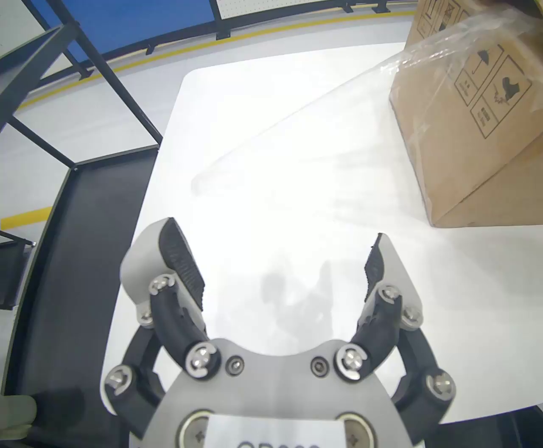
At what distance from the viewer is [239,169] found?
292 millimetres

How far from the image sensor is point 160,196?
0.952 feet

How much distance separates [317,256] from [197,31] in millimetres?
2444

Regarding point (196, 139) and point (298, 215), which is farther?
point (196, 139)

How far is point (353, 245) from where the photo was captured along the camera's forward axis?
0.23 m

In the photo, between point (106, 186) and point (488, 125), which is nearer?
point (488, 125)

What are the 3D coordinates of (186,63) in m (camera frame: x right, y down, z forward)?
(-0.748, -1.329, 1.599)

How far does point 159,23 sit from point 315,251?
8.083ft

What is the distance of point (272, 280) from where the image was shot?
0.22m

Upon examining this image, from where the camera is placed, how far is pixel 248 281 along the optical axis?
8.73 inches

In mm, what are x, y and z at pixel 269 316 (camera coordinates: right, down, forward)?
(-8, 94, 205)

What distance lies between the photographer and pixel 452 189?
186mm

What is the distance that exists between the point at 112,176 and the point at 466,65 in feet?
2.66

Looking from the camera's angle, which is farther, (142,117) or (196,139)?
(142,117)

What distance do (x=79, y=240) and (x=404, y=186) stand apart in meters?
0.75

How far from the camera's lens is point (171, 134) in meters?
0.34

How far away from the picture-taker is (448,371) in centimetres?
16.5

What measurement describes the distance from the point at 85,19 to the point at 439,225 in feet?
8.80

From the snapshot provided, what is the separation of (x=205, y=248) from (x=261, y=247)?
0.07m

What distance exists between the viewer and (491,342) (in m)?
0.17

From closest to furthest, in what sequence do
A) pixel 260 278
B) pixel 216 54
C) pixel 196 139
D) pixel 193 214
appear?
pixel 260 278 < pixel 193 214 < pixel 196 139 < pixel 216 54

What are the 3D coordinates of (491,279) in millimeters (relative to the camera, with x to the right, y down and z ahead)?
(221, 57, 192)

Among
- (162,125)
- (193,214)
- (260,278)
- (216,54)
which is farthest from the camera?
(216,54)
